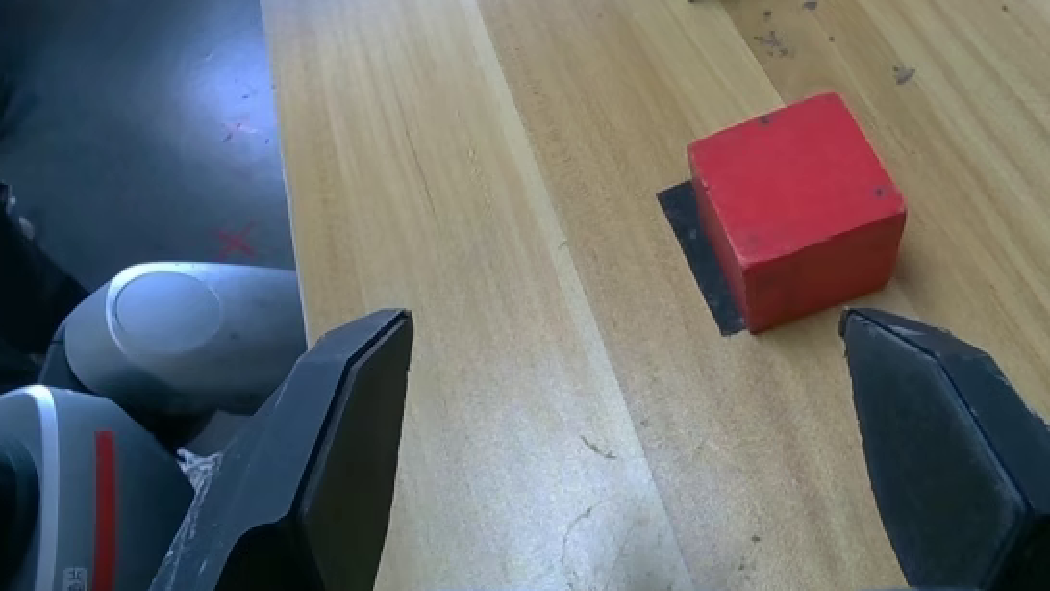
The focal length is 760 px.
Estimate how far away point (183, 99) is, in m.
1.682
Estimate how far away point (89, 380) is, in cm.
45.6
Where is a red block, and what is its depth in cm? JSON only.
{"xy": [802, 212], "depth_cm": 18.3}
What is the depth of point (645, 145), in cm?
25.6
